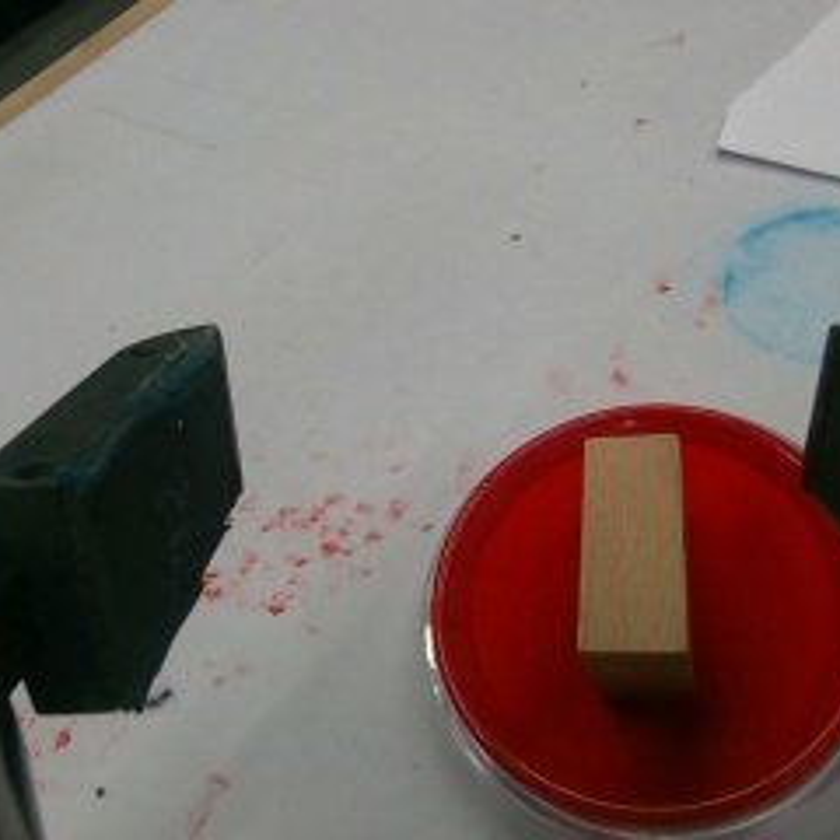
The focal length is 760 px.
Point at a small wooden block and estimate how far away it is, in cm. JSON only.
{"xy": [635, 568], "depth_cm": 10.9}
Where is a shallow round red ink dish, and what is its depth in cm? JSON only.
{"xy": [687, 768], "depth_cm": 11.3}
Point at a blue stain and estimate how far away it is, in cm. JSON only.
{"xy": [820, 271], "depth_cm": 17.9}
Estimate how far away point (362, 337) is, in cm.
21.0
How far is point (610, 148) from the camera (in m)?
0.228
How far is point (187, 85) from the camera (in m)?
0.340
